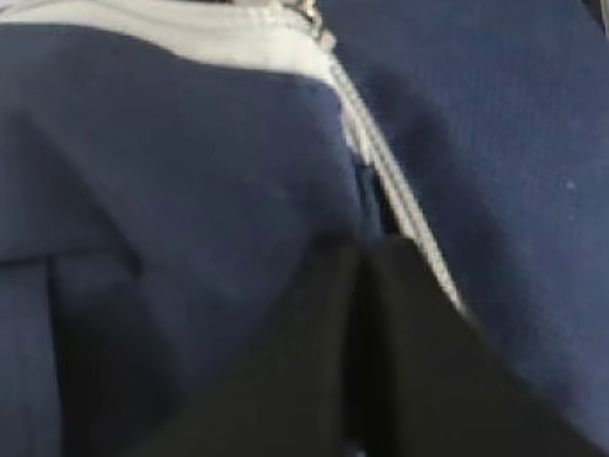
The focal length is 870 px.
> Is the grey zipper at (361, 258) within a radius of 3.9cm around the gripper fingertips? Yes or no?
yes
